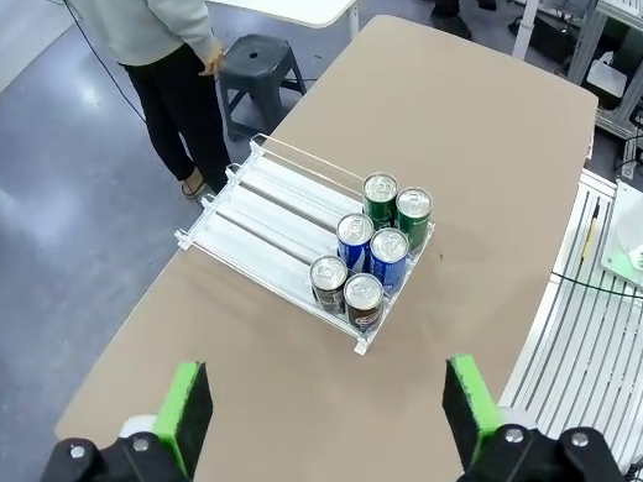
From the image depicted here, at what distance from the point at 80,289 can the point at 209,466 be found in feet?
4.748

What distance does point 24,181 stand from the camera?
206.7 centimetres

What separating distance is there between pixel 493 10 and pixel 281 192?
2.405 m

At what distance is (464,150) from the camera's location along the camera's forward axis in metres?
0.822

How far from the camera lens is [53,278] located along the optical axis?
1777 mm

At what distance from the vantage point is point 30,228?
6.290 ft

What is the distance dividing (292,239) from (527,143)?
50.7cm

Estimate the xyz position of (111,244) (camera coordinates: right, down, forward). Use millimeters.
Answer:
(-937, 18, 1841)

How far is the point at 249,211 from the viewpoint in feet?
2.599

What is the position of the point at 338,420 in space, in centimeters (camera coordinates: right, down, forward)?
(2.4, 26.7, 62.5)

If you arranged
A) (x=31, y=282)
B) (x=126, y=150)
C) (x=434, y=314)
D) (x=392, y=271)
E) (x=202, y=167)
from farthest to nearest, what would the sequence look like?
(x=126, y=150) > (x=31, y=282) > (x=202, y=167) > (x=434, y=314) > (x=392, y=271)

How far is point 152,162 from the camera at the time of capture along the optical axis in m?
2.030

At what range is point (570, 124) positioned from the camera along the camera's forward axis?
83.7 cm

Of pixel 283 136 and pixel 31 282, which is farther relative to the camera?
pixel 31 282

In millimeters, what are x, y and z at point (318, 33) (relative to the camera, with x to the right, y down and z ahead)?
(-21, -1204, 2400)

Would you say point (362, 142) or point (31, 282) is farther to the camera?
point (31, 282)

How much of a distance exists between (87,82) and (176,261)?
2263mm

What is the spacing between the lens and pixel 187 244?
0.770 m

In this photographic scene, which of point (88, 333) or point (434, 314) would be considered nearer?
point (434, 314)

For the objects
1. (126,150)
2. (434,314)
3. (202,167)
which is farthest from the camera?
(126,150)

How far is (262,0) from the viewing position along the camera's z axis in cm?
111.9

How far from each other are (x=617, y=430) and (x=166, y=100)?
4.703 feet

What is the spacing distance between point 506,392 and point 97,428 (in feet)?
2.377
